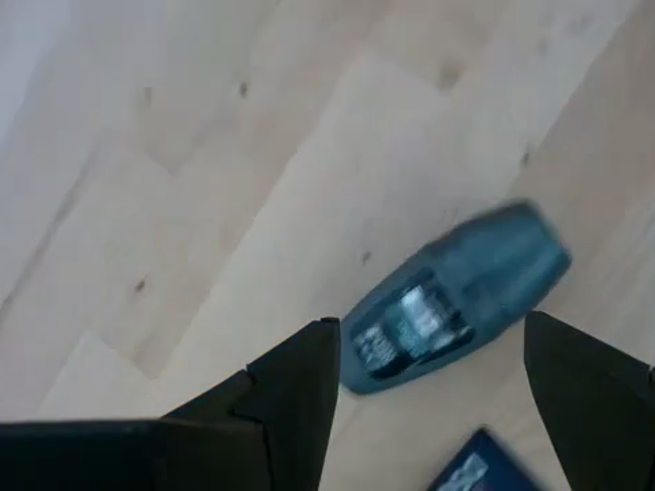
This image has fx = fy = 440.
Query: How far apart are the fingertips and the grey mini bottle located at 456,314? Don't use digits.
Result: Two inches
